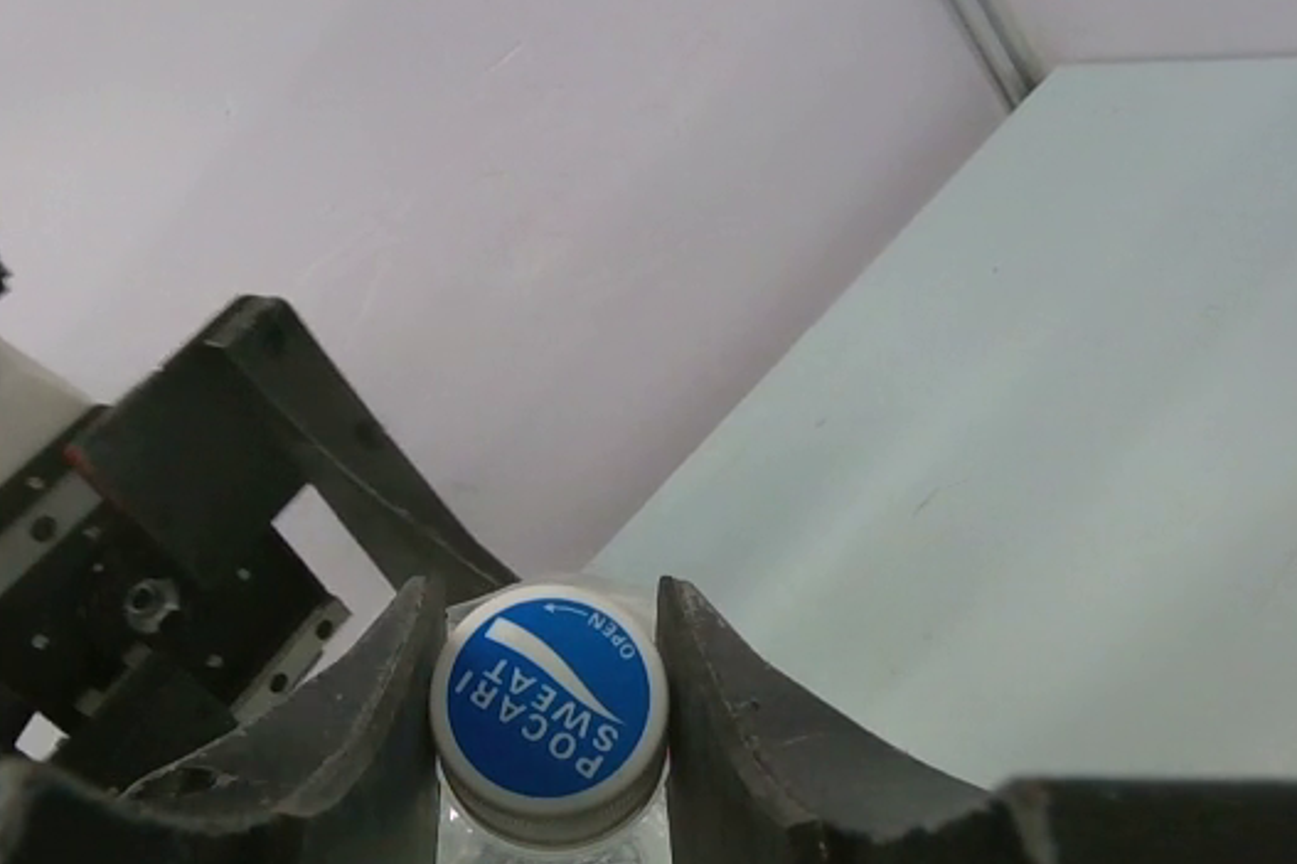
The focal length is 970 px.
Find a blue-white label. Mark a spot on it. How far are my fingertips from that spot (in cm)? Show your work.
Where the fingertips would meet: at (556, 600), depth ≈ 14.9 cm
Blue-white label: at (550, 688), depth ≈ 11.6 cm
Forward = object depth − fingertip depth = 11.6 − 14.9 = -3.3 cm
Right of the fingertips ≈ -0.1 cm
Down from the fingertips ≈ 0.7 cm
Straight-line distance = √(forward² + right² + down²) = √((-3.3)² + (-0.1)² + 0.7²) = 3.4 cm
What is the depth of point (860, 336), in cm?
77.6
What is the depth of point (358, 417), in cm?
24.5
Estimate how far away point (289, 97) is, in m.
0.69
